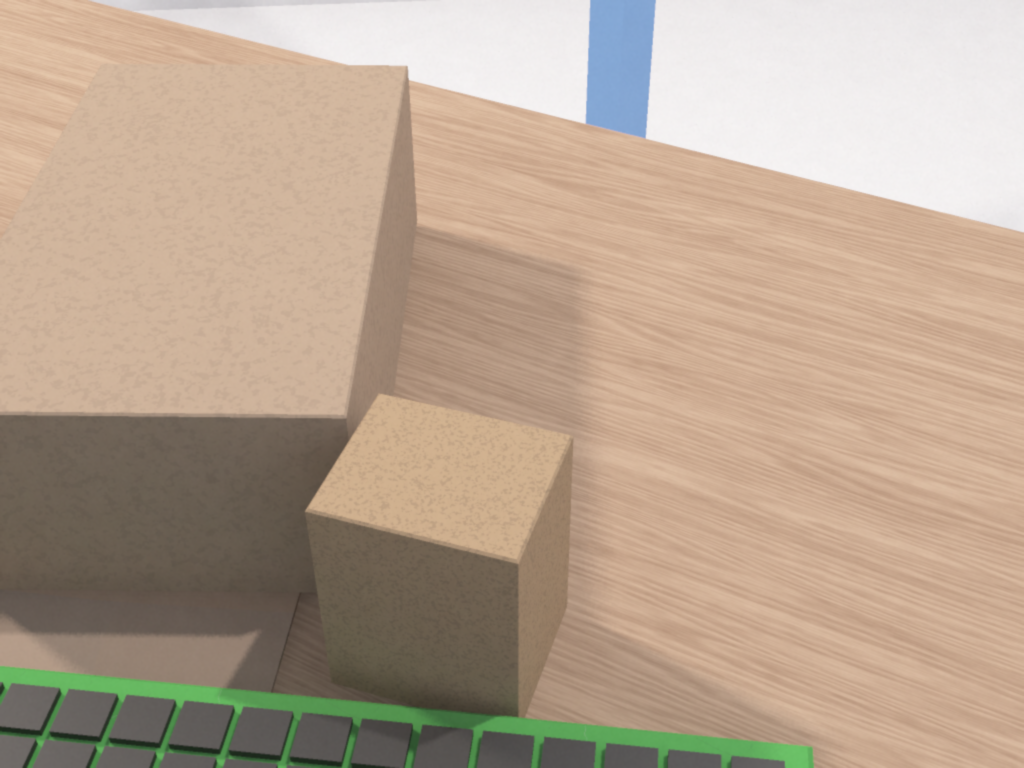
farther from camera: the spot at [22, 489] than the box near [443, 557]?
yes
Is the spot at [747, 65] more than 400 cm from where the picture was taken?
no
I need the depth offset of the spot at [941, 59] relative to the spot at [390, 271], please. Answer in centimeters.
208.3
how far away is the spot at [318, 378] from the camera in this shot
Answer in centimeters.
41.9
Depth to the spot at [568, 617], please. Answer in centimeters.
45.4
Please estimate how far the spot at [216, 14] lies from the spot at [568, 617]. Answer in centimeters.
257.9
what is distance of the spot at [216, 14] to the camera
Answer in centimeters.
278.4
